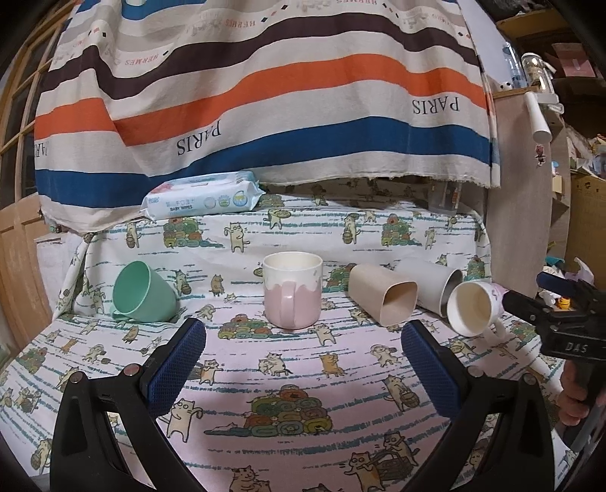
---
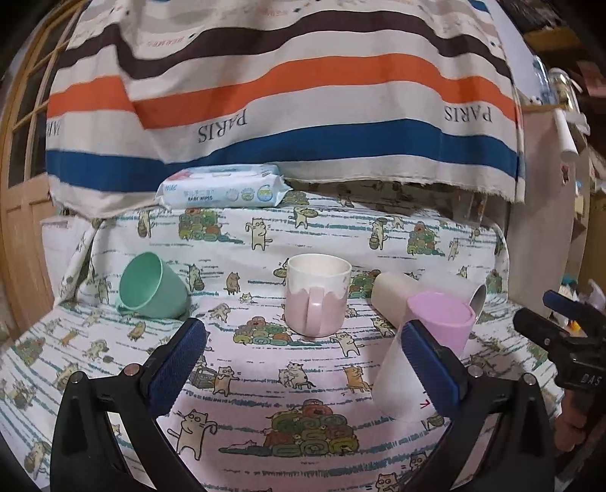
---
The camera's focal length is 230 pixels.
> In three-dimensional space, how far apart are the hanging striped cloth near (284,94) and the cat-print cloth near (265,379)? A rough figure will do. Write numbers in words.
four hundred thirty-two millimetres
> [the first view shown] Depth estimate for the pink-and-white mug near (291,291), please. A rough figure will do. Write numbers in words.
two hundred seventy-four millimetres
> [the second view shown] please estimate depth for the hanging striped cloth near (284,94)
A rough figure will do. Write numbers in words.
three hundred forty-six millimetres
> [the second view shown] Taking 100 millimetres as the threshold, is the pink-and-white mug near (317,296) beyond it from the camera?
yes
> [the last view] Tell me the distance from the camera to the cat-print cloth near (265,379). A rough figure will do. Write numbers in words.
two hundred thirteen millimetres
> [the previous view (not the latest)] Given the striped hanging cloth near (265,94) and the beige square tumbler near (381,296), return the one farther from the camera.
the striped hanging cloth
